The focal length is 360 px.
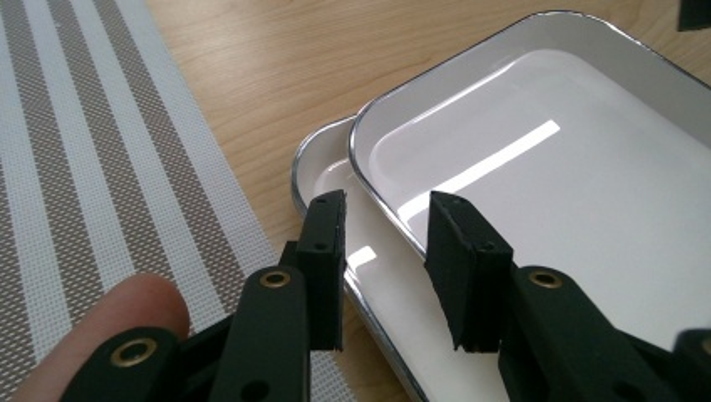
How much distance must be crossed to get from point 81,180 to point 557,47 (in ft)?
0.820

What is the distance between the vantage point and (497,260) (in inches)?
2.82

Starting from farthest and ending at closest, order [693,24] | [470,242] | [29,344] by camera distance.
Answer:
[693,24] → [29,344] → [470,242]

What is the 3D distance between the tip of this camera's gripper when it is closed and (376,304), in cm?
3.5

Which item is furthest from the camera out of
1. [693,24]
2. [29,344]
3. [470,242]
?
[693,24]

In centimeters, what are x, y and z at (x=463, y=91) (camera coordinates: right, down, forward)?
(5.9, -5.9, 19.5)

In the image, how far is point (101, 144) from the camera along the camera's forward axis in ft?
0.528

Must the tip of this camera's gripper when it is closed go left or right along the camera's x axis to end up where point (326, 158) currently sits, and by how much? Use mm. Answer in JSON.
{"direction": "left", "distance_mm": 23}

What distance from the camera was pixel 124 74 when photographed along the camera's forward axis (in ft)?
0.611

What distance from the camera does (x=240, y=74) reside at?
0.648ft

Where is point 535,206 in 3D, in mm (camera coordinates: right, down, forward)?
(84, 3, 167)

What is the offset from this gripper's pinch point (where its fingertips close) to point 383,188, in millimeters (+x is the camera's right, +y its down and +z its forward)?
(3, -12, 53)

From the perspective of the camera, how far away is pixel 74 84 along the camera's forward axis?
0.585 feet

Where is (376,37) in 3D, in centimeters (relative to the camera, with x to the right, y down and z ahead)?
(1.5, -10.5, 23.3)

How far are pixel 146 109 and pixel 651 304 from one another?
0.787ft

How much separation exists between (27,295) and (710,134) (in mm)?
299

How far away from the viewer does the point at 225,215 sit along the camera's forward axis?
150 millimetres

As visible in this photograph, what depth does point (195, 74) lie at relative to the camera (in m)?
0.193

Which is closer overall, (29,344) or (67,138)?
(29,344)

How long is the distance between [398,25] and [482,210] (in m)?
0.148

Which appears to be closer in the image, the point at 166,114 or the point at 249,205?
the point at 249,205

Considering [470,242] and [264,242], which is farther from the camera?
[264,242]

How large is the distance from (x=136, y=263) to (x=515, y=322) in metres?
0.130

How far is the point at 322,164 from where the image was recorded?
6.31 inches

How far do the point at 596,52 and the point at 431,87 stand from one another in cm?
9.8

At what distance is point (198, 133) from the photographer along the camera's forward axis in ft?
0.563

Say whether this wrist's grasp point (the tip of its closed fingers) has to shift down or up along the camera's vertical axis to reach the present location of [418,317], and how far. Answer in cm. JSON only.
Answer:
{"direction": "down", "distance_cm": 3.3}
